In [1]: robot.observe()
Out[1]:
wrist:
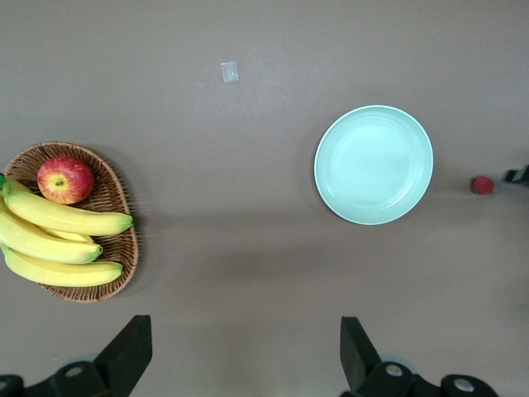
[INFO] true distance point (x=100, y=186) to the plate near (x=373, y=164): 0.46 m
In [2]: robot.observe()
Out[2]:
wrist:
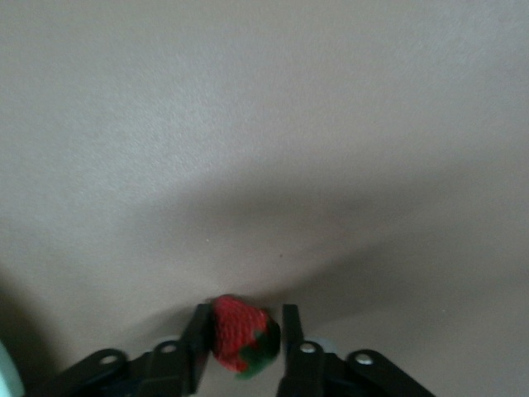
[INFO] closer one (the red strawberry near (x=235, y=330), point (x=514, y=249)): the red strawberry near (x=235, y=330)
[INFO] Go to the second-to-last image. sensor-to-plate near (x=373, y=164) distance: 0.54 m
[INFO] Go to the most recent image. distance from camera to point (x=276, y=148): 0.16 m
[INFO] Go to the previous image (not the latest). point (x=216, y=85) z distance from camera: 0.51 m
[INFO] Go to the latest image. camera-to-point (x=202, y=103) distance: 0.15 m
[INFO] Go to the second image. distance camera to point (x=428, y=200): 0.17 m
